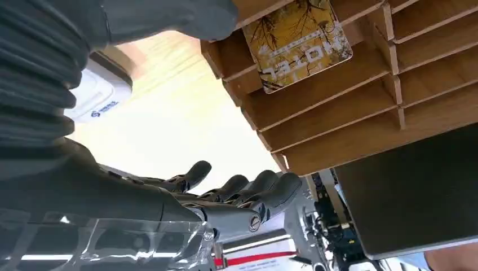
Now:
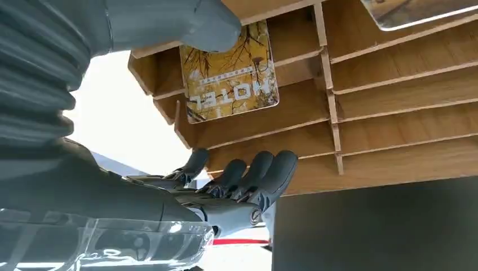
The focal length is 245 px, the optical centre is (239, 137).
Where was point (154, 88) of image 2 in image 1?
[223, 71]
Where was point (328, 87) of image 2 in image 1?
[389, 38]
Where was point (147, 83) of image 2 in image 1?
[217, 66]
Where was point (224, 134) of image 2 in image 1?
[287, 108]
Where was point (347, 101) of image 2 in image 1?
[403, 53]
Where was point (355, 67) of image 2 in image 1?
[410, 17]
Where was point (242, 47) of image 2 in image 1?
[305, 16]
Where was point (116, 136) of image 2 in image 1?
[151, 152]
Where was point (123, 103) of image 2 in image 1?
[160, 113]
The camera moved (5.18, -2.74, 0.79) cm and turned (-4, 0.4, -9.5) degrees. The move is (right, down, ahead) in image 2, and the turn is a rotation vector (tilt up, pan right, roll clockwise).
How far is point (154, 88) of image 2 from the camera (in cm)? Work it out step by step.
Same point in image 1: (223, 71)
Lens distortion: small
With the camera's turn undone = (223, 71) rotated by (4, -0.4, 9.5) degrees = (234, 50)
Disparity in x = 234 - 154 = 80 px
Pixels from centre = 234 - 239 = -5 px
Depth = (focal length * move right - pixels from centre * move ahead) / disparity = (245 * 5.18 - (-5) * 0.79) / 80 = (1269.1 - (-3.95)) / 80 = 1273.05 / 80 = 15.9 cm
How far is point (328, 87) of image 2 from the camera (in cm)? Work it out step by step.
Same point in image 1: (389, 38)
Lens distortion: small
With the camera's turn undone = (389, 38) rotated by (4, -0.4, 9.5) degrees = (407, 45)
Disparity in x = 407 - 328 = 79 px
Pixels from centre = 407 - 239 = 168 px
Depth = (focal length * move right - pixels from centre * move ahead) / disparity = (245 * 5.18 - 168 * 0.79) / 79 = (1269.1 - 132.72) / 79 = 1136.38 / 79 = 14.4 cm
